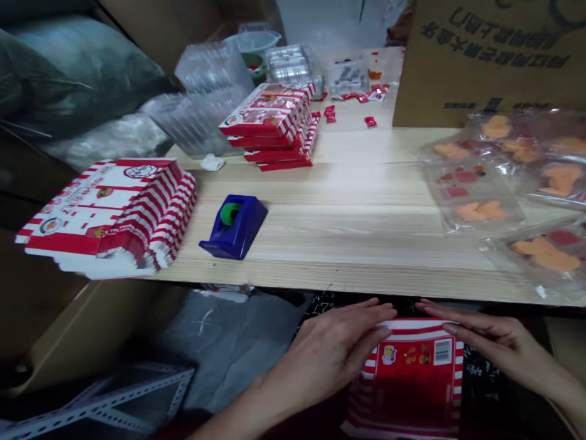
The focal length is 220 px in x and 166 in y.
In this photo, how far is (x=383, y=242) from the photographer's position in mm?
389

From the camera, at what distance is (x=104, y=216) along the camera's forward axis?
423 mm

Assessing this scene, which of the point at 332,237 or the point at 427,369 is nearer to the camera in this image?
the point at 427,369

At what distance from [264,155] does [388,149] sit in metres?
0.309

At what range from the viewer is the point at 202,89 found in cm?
61.7

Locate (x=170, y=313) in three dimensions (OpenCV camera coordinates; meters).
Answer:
(-0.562, 0.581, 1.144)

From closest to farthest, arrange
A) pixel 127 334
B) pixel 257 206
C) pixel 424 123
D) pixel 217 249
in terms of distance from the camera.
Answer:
1. pixel 217 249
2. pixel 257 206
3. pixel 424 123
4. pixel 127 334

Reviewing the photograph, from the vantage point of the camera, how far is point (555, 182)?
0.345 m

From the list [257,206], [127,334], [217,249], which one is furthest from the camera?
[127,334]

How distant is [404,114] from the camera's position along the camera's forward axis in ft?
1.782

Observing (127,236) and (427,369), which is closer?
(427,369)

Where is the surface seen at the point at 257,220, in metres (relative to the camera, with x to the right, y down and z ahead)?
(-0.067, 0.001, 0.469)

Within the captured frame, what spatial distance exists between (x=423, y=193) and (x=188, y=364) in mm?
1265

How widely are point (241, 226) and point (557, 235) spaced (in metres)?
0.555

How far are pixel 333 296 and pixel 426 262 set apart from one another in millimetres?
204

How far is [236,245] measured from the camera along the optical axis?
42.4 cm

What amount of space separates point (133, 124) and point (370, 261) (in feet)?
3.039

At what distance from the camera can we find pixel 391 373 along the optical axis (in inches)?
9.66

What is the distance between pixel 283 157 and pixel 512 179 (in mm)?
483

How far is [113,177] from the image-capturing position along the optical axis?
48.4 centimetres

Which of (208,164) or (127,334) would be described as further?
(127,334)

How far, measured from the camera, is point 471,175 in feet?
1.327

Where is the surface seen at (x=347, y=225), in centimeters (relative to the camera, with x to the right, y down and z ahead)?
(10.7, 1.4, 43.3)
